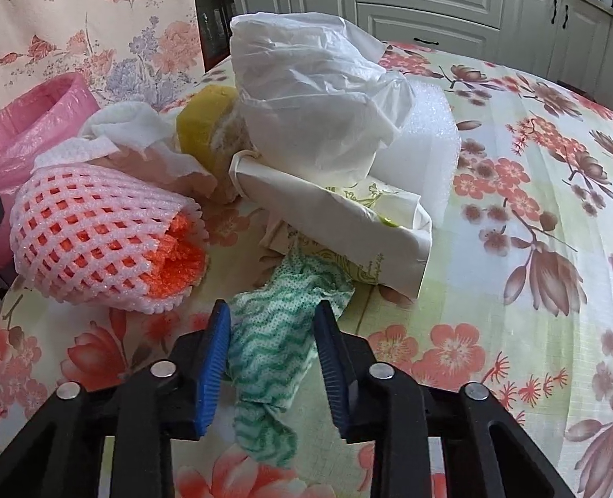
What depth does the camera see the white plastic bag at x=310, y=99 at? A rough figure will do. around 10 centimeters
what is distance of the yellow fruit scrap at x=203, y=129 to the camera
A rough figure will do. around 15 centimeters
Depth of the green-patterned cloth at x=274, y=355 from the viewer? A rough figure will do. around 11 centimeters
For this image, determine the depth of the spot at pixel x=277, y=445. A rough figure will do. around 11 centimeters
I want to know how far the spot at pixel x=129, y=263 is from the camera. A rough figure will do. around 12 centimeters
